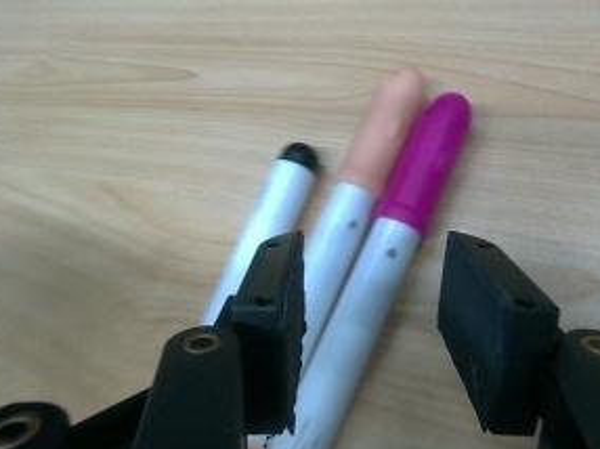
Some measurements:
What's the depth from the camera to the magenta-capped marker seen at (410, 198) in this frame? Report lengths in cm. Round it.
Somewhere near 13 cm.
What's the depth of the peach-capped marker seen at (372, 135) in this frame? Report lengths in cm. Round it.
Somewhere near 14 cm.
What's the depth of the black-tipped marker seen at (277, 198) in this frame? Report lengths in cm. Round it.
Somewhere near 15 cm.
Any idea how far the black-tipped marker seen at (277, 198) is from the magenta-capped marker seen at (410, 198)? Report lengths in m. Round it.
About 0.04 m.
